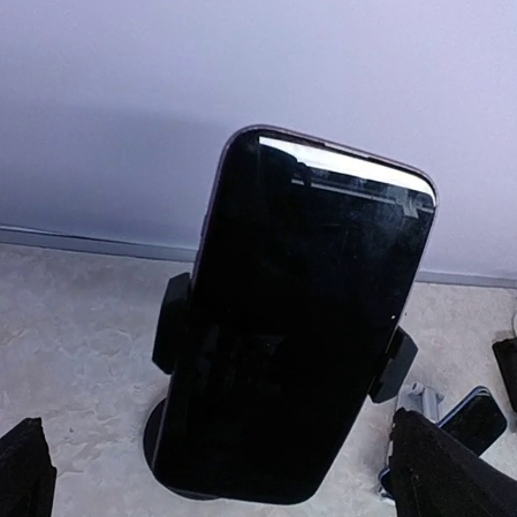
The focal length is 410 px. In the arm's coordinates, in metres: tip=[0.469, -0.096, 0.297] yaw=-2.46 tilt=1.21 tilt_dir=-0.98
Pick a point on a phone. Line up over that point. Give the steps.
Phone: pixel (318, 226)
Going straight down, the gripper lands at: (183, 481)
Error right in the image: about 0.023 m
Error up in the image: about 0.054 m
Image right, in the arm's axes = (cos(yaw), sin(yaw)) = (cos(-2.46), sin(-2.46)) = (-0.777, -0.630)
Image up, in the arm's axes = (-sin(yaw), cos(yaw)) = (0.630, -0.777)
Move = error right * image right + error up * image up = 0.023 * (-0.777, -0.630) + 0.054 * (0.630, -0.777) = (0.016, -0.056) m
New position = tip + move = (0.469, -0.096) + (0.016, -0.056) = (0.485, -0.152) m
Distance to move = sqrt(0.016^2 + (-0.056)^2) = 0.058 m
Lined up already (within 0.02 m)? 0.058 >= 0.02, so no
